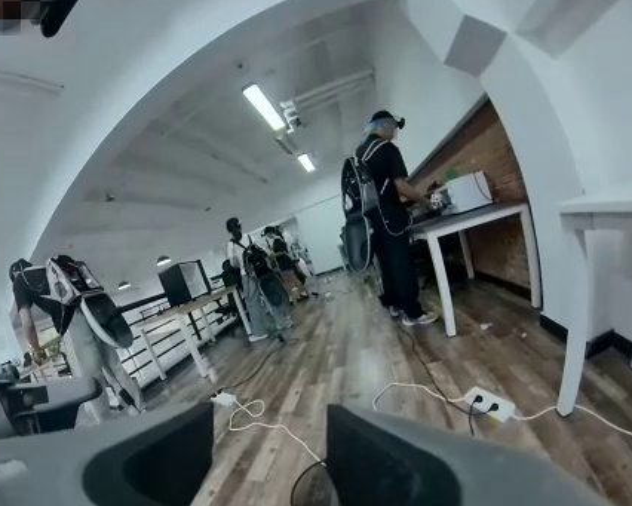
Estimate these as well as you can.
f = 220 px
- Determine whether point (x=175, y=345) or point (x=122, y=115) is closer to the camera.
- Point (x=122, y=115)
- In this picture, how far from the camera is point (x=205, y=126)? In metres, please.
- 3.30 m
- Can you tell me whether point (x=430, y=352) or point (x=344, y=337) is closer to the camera?
- Point (x=430, y=352)
- Point (x=367, y=236) is how far from the camera? In metres, please.
- 1.78 m
- I'm wondering how far point (x=205, y=126) is from point (x=236, y=315). In metres, please.
- 3.28 m
- Please report the distance between the lens and point (x=236, y=315). In metres, please.
- 3.56 m
- Please determine how far apart point (x=367, y=236) and point (x=175, y=345) are. In metres, please.
- 2.83 m
